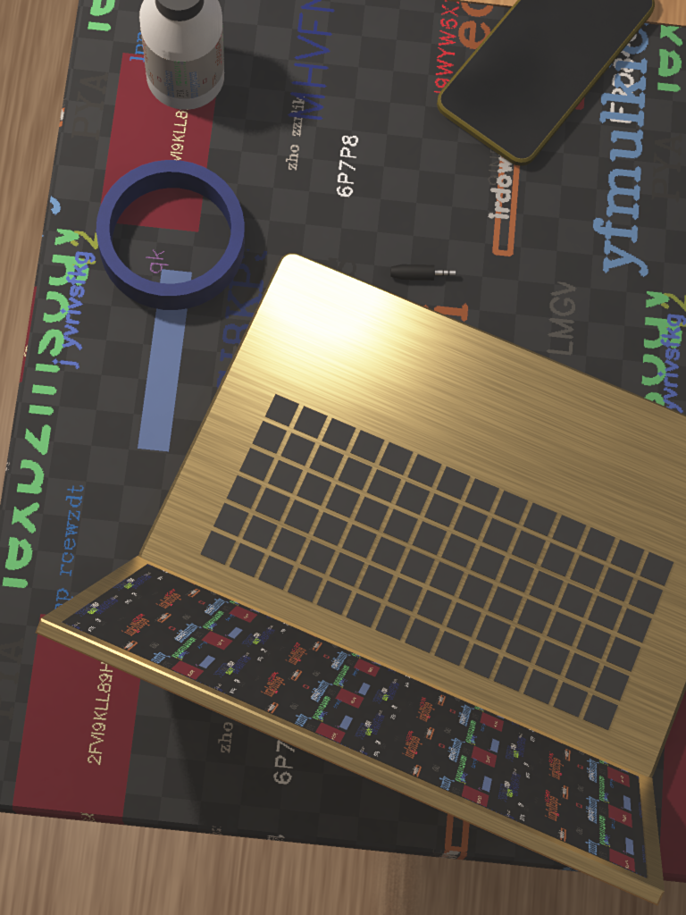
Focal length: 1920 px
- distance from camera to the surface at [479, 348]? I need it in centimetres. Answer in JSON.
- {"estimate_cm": 119.6}
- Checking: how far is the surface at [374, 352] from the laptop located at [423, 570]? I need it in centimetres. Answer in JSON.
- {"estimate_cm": 14.2}
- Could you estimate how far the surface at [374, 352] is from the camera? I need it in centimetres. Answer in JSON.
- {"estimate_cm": 119.2}
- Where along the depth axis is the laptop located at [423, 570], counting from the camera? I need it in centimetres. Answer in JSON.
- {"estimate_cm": 115.1}
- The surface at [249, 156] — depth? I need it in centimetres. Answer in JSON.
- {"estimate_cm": 124.1}
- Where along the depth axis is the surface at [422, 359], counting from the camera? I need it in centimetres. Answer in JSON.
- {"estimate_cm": 119.2}
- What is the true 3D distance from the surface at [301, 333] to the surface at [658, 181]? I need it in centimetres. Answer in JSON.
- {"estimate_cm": 25.8}
